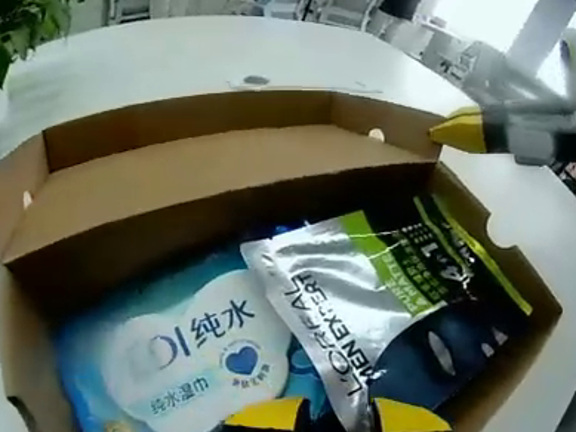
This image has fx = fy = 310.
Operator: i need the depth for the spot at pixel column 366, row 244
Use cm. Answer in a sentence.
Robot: The depth of the spot at pixel column 366, row 244 is 17.4 cm.
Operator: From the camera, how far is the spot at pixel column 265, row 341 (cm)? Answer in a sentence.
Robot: The spot at pixel column 265, row 341 has a depth from the camera of 14.4 cm.
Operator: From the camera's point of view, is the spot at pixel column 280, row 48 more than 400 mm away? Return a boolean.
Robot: True
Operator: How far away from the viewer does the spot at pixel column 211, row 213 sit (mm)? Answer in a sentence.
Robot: Measured from the camera, the spot at pixel column 211, row 213 is 155 mm away.
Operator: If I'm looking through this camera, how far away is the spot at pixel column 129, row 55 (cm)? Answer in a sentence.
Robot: The distance from the camera to the spot at pixel column 129, row 55 is 50.5 cm.
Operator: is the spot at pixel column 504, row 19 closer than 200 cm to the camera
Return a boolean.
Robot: False
